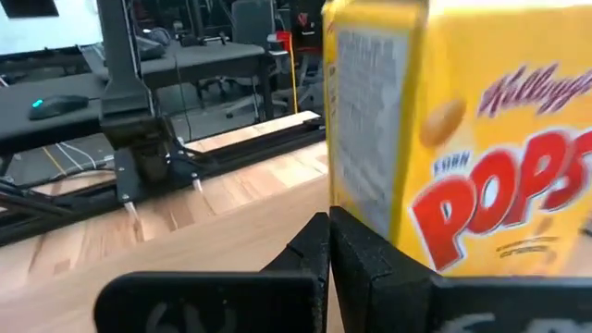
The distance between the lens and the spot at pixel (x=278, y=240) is 0.178 m.
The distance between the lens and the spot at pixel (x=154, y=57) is 0.851 m.
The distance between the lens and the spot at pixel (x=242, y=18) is 3.030 m.
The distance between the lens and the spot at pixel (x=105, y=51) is 0.436 m.
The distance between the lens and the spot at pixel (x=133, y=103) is 0.434 m.
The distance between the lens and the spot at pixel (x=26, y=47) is 2.232 m.
